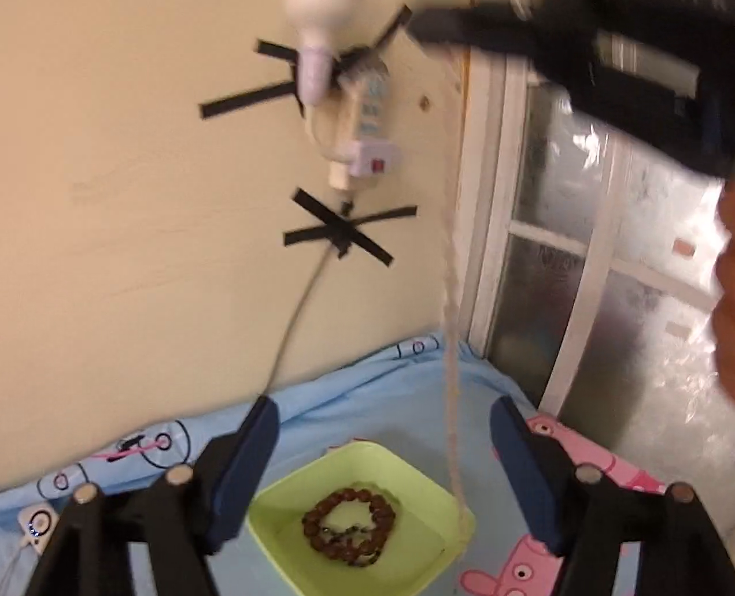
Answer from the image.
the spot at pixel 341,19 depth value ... 263 millimetres
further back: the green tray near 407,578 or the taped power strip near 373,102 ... The taped power strip
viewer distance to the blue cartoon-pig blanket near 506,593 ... 231 millimetres
